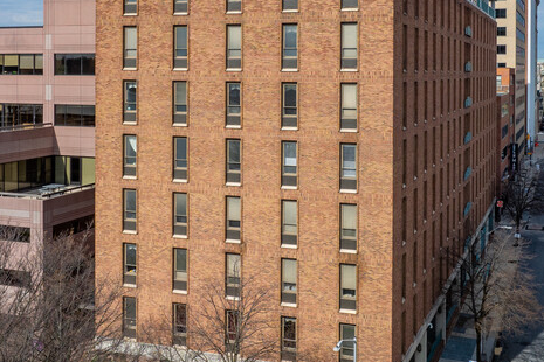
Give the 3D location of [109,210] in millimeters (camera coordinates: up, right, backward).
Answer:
(-1590, -8846, -38434)

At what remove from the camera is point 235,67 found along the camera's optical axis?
1385 inches

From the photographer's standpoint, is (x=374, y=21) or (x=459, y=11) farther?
(x=459, y=11)

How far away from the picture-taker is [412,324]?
37.5 m

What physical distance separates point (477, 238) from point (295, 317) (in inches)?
1194

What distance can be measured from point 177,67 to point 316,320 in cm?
1484

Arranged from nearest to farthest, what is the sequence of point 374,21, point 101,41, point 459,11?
1. point 374,21
2. point 101,41
3. point 459,11

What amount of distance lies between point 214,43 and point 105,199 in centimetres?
1058

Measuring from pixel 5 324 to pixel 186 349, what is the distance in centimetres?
969

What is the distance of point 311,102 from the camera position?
33725mm

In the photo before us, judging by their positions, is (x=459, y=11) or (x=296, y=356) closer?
(x=296, y=356)

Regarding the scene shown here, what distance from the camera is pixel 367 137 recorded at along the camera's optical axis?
32809 mm

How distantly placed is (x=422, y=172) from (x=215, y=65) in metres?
13.3

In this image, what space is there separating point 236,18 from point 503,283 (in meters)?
25.6

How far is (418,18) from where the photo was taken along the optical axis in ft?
123

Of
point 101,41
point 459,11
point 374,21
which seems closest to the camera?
point 374,21

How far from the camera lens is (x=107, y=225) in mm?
38612

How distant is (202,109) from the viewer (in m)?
35.8

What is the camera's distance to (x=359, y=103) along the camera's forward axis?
3280cm

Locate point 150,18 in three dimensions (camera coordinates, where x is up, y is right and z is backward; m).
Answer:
(8.66, -6.43, -36.65)

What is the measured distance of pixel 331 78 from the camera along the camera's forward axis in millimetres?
33191

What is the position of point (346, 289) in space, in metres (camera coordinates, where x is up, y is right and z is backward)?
(-5.22, 3.65, -33.87)

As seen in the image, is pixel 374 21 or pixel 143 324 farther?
pixel 143 324
